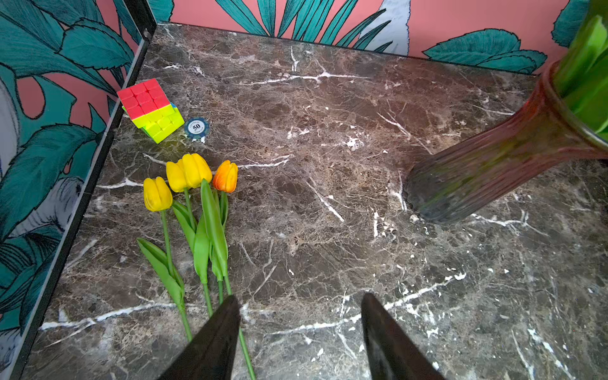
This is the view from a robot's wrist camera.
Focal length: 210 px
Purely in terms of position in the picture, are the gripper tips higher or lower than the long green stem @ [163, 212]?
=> Lower
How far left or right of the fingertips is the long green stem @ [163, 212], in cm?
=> Left: 18.9 cm
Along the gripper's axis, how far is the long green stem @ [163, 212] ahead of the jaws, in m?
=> 0.188 m
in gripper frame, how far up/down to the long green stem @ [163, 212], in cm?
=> Down: 8.1 cm
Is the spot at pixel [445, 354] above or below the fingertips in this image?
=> Below
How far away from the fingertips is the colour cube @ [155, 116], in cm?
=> 33.1 cm
